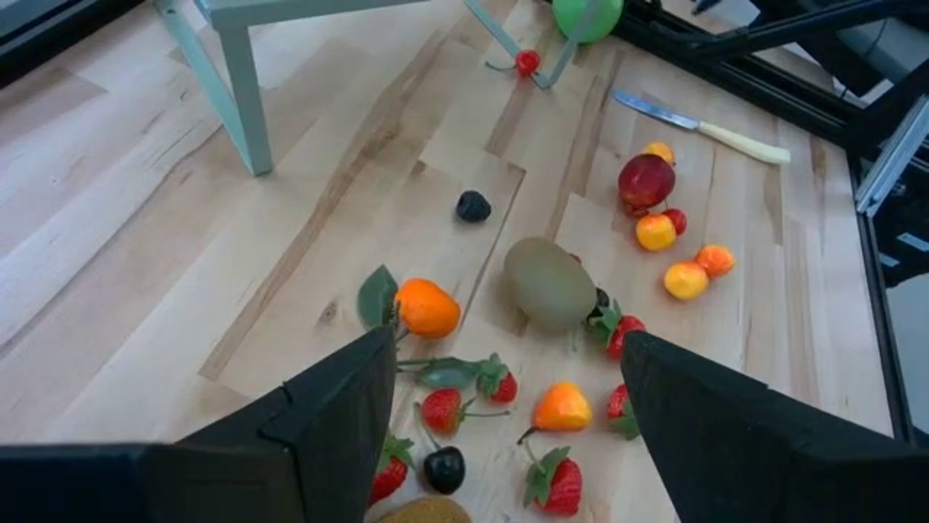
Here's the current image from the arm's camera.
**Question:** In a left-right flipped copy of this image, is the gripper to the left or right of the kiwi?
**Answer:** right

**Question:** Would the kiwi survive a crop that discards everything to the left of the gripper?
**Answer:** yes

